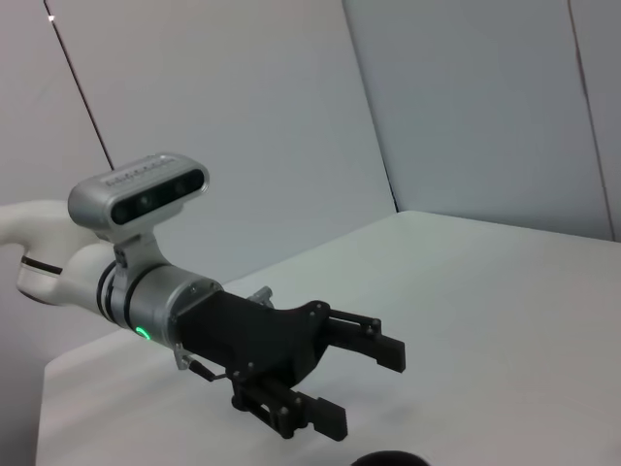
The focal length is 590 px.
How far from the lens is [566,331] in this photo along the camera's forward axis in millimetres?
485

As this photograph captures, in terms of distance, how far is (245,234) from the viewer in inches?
35.30

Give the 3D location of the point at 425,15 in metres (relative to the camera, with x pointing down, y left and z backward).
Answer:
(-0.282, -0.139, -0.761)

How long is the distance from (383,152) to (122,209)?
639 mm

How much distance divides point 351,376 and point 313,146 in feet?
1.58

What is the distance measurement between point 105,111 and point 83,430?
1.383ft

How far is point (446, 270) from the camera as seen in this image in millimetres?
686

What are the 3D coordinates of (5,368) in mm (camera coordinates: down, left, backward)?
(177, 412, -784)

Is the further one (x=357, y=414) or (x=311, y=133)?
(x=311, y=133)

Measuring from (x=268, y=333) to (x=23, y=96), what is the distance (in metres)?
0.56

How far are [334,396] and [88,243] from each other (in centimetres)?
24.2

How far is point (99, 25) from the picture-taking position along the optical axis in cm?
77.5

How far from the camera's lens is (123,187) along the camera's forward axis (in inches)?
15.42

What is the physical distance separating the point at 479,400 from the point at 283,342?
0.16 m

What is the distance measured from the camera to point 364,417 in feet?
1.48

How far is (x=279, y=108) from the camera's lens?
0.89m

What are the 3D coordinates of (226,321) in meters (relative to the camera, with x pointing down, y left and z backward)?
(0.058, 0.060, -0.390)

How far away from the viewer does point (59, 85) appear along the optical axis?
2.512ft

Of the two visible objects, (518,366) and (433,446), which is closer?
(433,446)

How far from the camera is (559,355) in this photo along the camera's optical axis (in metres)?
0.46

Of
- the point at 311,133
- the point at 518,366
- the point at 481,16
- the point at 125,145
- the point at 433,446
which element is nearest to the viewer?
the point at 433,446

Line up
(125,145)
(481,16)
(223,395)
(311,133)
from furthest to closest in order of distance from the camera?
1. (311,133)
2. (125,145)
3. (481,16)
4. (223,395)
